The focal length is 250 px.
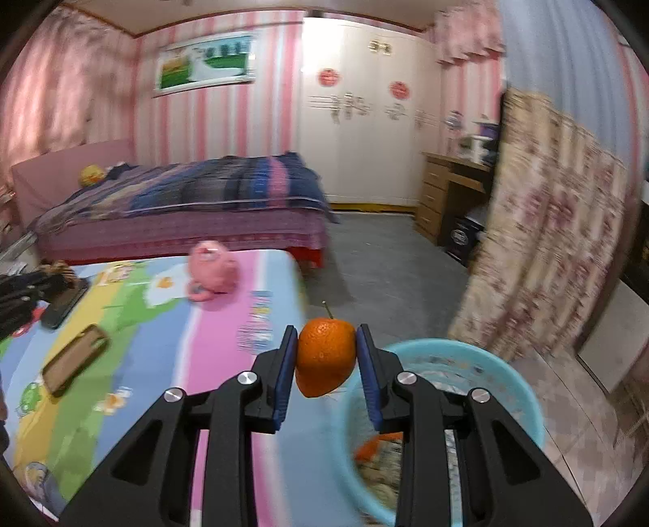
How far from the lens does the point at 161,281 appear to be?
404 mm

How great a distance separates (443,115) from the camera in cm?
222.0

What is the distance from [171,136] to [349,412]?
132.40 inches

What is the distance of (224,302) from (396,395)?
353 millimetres

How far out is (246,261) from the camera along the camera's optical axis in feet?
1.583

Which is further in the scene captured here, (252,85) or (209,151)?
(209,151)

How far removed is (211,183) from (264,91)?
2.092 m

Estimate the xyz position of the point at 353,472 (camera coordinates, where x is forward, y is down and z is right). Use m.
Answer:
(0.152, 0.170, 0.023)

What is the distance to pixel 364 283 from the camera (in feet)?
4.499

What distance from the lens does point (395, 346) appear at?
0.951ft

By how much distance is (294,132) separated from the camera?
2662 millimetres

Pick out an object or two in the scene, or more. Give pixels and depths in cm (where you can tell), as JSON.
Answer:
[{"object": "brown phone case", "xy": [75, 361]}, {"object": "orange peel", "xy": [325, 357], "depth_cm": 10.4}, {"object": "floral curtain", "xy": [540, 227]}, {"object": "turquoise mesh basket", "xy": [507, 381]}]

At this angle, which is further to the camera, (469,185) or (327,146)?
(327,146)

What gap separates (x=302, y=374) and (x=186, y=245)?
3.890 feet

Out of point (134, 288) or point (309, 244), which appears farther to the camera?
point (309, 244)

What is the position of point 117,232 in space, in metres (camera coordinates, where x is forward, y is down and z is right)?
(0.965, -0.175, -1.094)

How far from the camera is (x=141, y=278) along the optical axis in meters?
0.403

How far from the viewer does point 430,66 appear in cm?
192.6
